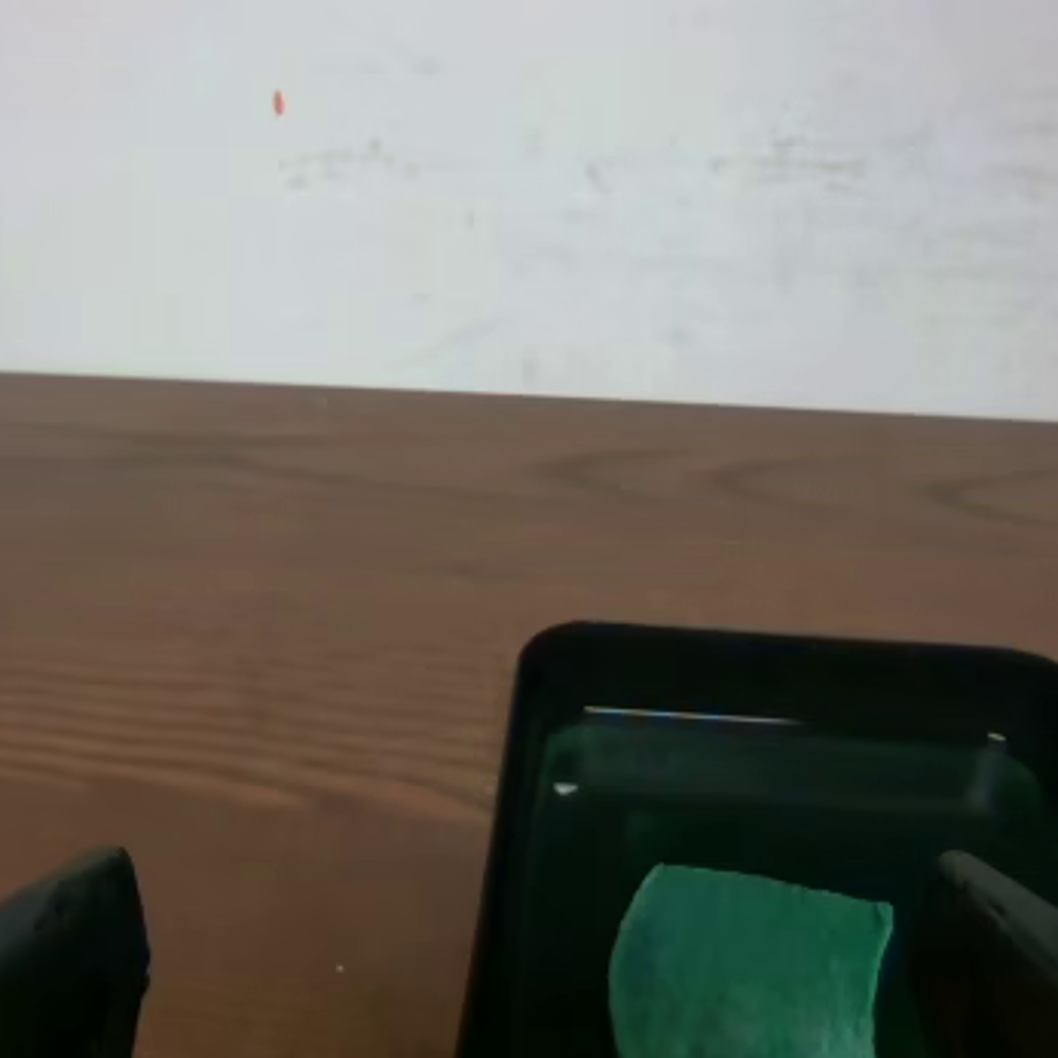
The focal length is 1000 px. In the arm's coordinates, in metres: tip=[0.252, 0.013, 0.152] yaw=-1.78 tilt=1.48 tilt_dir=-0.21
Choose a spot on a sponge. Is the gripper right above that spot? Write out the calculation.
Sponge: pixel (744, 980)
Spot straight below the gripper: below the picture
Error right in the picture ≈ 0.053 m
Error up in the picture ≈ 0.082 m
Picture right, in the arm's axes = (cos(yaw), sin(yaw)) = (cos(-1.78), sin(-1.78)) = (-0.208, -0.978)
Picture up, in the arm's axes = (-sin(yaw), cos(yaw)) = (0.978, -0.208)
Move = error right × picture right + error up × picture up = 0.053 × (-0.208, -0.978) + 0.082 × (0.978, -0.208) = (0.069, -0.069) m
Target = tip + move = (0.252, 0.013) + (0.069, -0.069) = (0.321, -0.056) m
Distance to move = √(0.069² + (-0.069)²) = 0.098 m
Lined up (within 0.02 m)? 0.098 ≥ 0.02, so no
